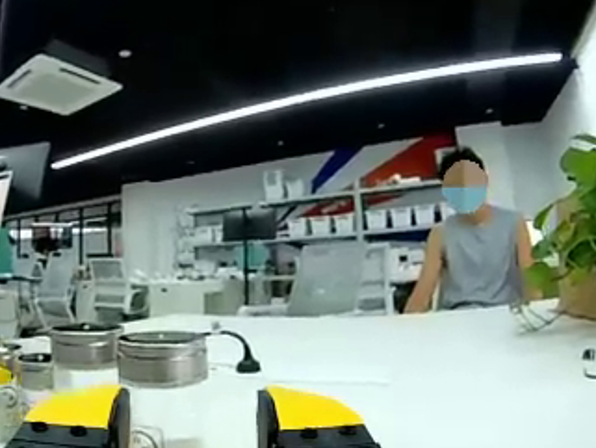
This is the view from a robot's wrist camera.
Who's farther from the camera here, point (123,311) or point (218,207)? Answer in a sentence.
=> Of point (123,311) and point (218,207), the one sitting further away is point (218,207).
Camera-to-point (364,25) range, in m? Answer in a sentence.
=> The distance between the lens and point (364,25) is 2.99 m.
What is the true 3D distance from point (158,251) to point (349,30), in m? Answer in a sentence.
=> Point (158,251) and point (349,30) are 3.73 m apart.
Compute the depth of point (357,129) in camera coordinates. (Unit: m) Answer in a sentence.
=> In this image, the depth of point (357,129) is roughly 5.39 m.
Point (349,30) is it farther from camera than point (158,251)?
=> no
